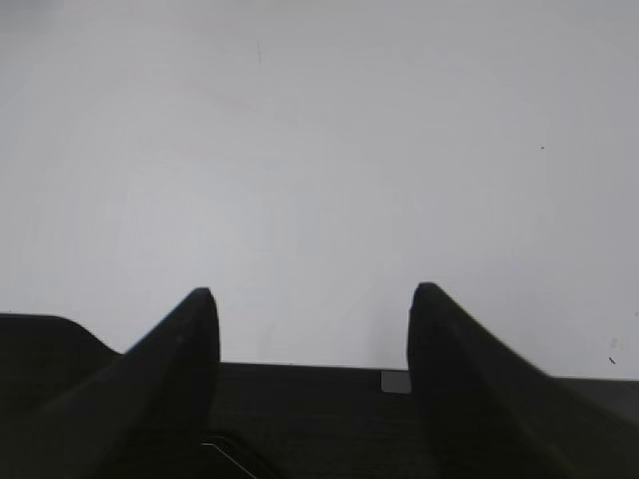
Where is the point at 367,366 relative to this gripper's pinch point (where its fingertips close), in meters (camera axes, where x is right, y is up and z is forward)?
(0.029, -0.063, 0.177)

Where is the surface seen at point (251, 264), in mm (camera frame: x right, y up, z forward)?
(-46, -28, 320)

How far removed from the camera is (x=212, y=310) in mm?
112

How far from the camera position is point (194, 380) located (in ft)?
0.324

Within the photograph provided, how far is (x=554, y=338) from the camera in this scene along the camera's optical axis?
305mm

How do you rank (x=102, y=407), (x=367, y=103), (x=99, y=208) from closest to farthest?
(x=102, y=407) → (x=99, y=208) → (x=367, y=103)

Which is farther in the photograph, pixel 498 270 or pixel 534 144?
pixel 534 144

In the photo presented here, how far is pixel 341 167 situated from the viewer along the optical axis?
13.59 inches

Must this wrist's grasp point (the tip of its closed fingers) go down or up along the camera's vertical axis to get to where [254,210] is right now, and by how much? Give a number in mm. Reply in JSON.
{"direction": "up", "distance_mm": 33}

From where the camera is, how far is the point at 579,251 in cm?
32.5

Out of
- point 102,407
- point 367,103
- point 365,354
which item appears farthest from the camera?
point 367,103

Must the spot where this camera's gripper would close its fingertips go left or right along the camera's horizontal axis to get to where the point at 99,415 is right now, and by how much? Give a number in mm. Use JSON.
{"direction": "left", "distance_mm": 30}

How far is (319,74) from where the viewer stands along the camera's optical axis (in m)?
0.372

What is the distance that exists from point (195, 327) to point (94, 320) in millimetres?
242

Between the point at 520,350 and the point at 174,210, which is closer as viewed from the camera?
the point at 520,350

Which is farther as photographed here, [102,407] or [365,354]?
[365,354]

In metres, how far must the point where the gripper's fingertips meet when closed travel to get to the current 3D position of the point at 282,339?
0.190

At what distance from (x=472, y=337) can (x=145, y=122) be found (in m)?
0.320

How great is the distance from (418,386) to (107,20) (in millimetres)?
387

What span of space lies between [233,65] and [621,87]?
29.2 centimetres

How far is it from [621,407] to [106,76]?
0.411 m

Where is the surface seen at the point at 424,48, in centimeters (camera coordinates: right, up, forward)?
(8.0, 13.4, 38.1)

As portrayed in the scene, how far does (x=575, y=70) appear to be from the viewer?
374mm

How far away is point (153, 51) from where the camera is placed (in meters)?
0.378

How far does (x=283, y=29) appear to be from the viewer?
0.386 meters

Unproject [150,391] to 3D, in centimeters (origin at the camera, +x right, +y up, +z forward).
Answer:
(-2.6, -2.6, 7.6)

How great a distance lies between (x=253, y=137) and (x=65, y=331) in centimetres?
17.4
